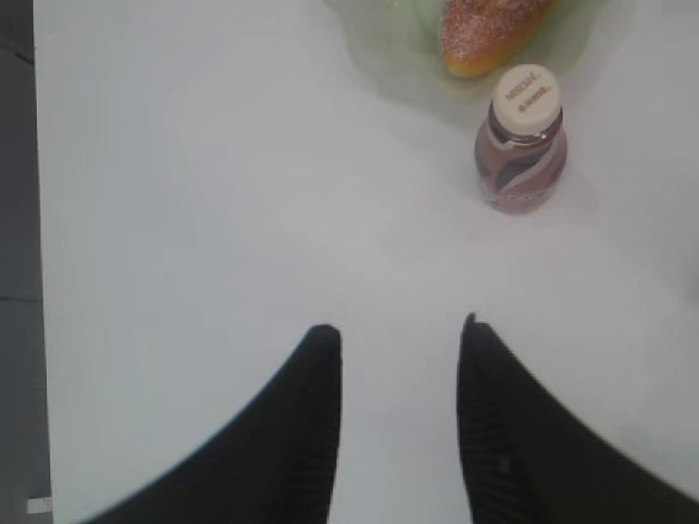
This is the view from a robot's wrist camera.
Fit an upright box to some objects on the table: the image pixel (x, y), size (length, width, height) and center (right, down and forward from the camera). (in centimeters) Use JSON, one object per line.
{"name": "brown jar with white lid", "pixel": [521, 146], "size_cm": [4.7, 4.6, 16.5], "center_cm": [10.1, -5.8, 35.4]}

